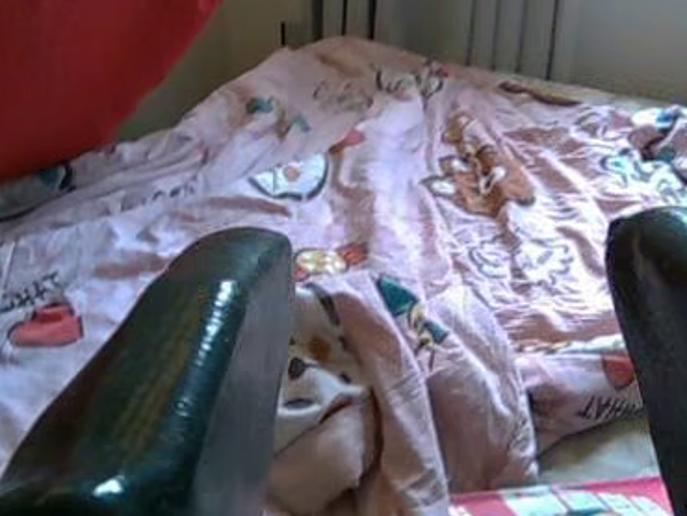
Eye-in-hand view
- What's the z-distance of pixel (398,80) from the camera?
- approximately 147.3 centimetres
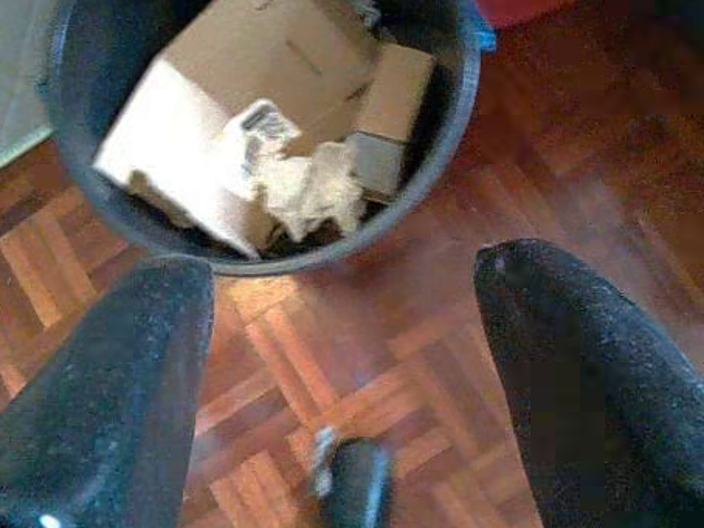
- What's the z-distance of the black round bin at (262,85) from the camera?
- approximately 51.2 centimetres
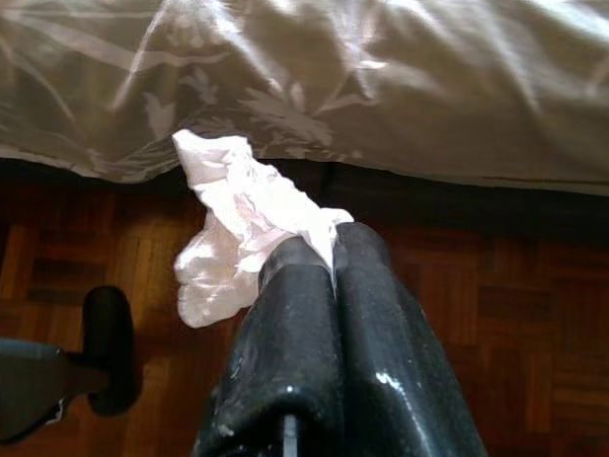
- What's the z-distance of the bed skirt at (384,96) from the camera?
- approximately 30.9 centimetres
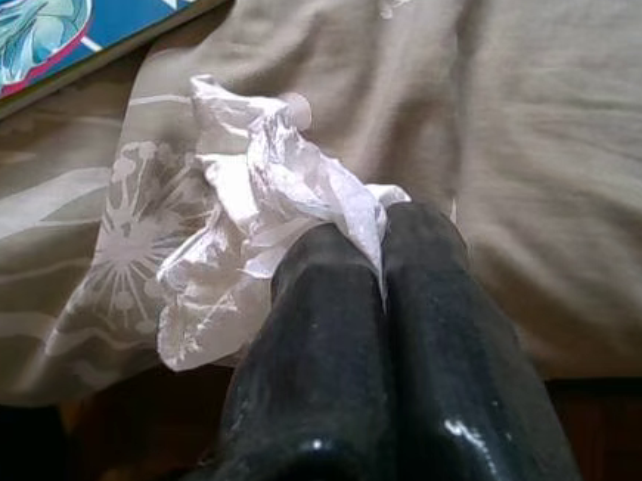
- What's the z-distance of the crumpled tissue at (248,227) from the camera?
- approximately 11.3 centimetres
